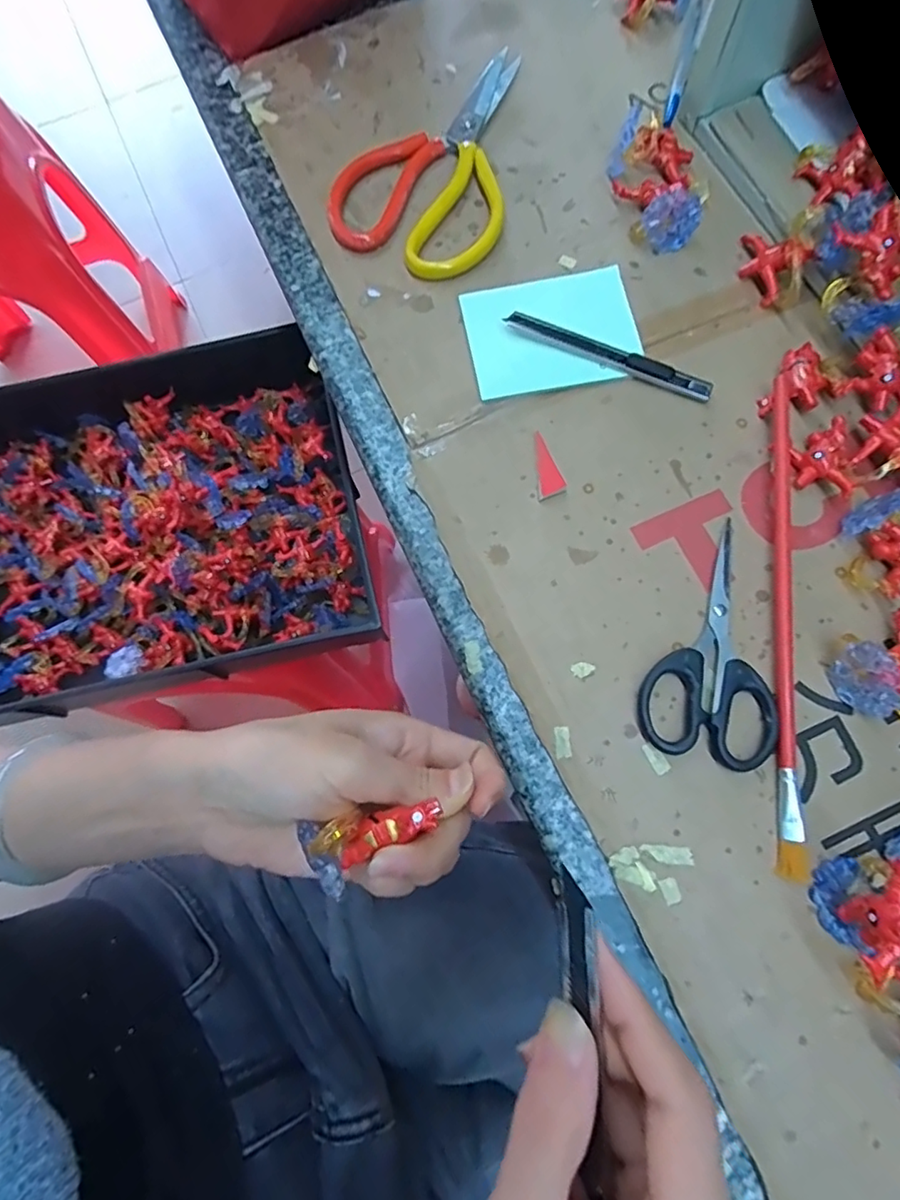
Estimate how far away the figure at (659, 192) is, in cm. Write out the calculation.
Opposite edges: (623, 123), (692, 237)
Real size across the view ≈ 8.4 cm
Apparent size = √((692 − 623)² + (237 − 123)²) = 133 px
Focal length ≈ 570 px
Depth = focal length × real size ÷ apparent size = 570 × 8.4 ÷ 133 = 36.0 cm
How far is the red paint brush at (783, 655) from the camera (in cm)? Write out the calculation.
Opposite edges: (783, 364), (792, 880)
Real size across the view ≈ 26.8 cm
Apparent size = √((792 − 783)² + (880 − 364)²) = 516 px
Depth = focal length × real size ÷ apparent size = 570 × 26.8 ÷ 516 = 29.6 cm
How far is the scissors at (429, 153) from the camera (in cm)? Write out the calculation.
Opposite edges: (327, 207), (520, 64)
Real size across the view ≈ 15.9 cm
Apparent size = √((520 − 327)² + (207 − 64)²) = 240 px
Depth = focal length × real size ÷ apparent size = 570 × 15.9 ÷ 240 = 37.8 cm
